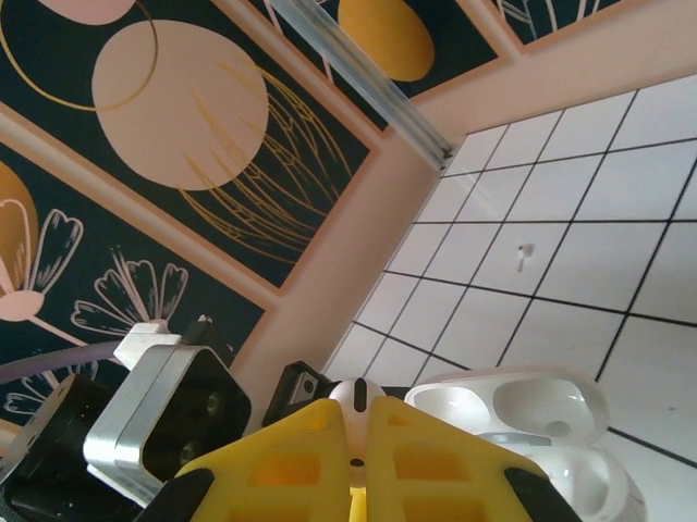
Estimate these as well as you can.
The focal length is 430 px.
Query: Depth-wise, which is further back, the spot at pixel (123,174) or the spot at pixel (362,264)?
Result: spot at pixel (362,264)
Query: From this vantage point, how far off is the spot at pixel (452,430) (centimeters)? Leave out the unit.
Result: 7.5
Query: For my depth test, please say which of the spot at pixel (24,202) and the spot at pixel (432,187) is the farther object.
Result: spot at pixel (432,187)
